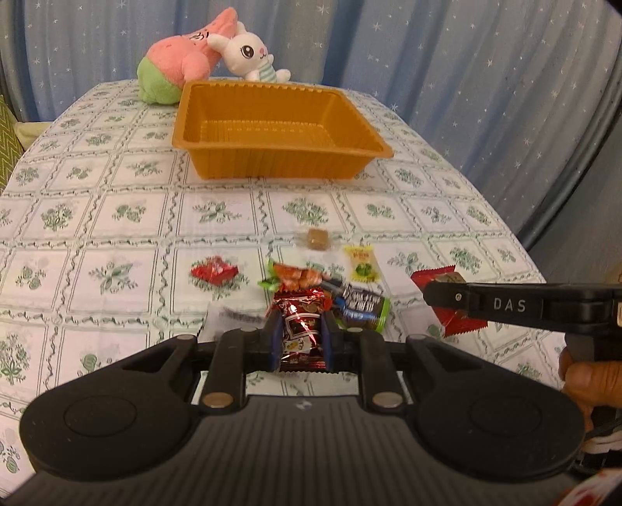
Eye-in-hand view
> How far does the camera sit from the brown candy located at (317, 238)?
29.4 cm
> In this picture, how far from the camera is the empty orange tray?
45.6 cm
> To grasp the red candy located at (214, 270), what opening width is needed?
2.5 cm
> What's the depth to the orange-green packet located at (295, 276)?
24.2 cm
